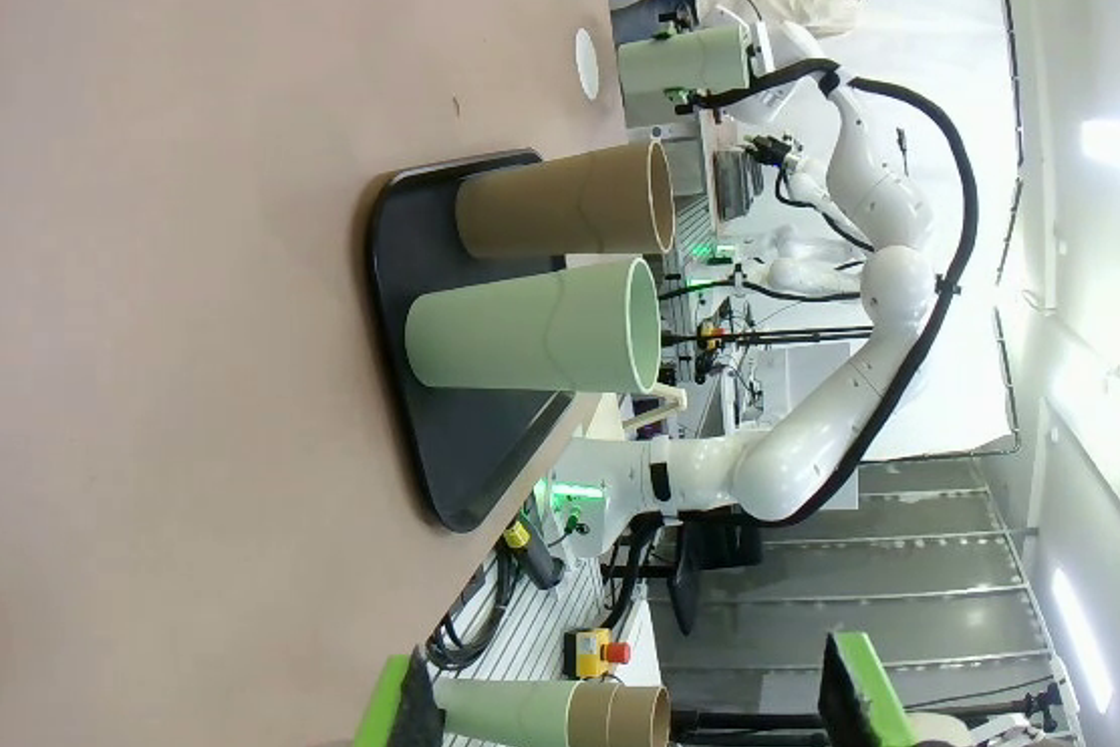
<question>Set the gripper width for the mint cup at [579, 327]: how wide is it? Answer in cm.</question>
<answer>To fit around the mint cup at [579, 327], the fingers should spread 6.9 cm.</answer>
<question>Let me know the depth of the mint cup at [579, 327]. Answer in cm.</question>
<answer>Along the camera's viewing axis, the mint cup at [579, 327] is 41.6 cm out.</answer>
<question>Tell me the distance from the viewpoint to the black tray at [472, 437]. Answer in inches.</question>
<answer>The black tray at [472, 437] has a depth from the camera of 23.5 in.</answer>
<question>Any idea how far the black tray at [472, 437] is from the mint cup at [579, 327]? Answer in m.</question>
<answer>As the crow flies, the black tray at [472, 437] to the mint cup at [579, 327] is 0.220 m.</answer>
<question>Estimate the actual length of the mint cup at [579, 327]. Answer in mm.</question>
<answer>From one end to the other, the mint cup at [579, 327] is roughly 166 mm.</answer>
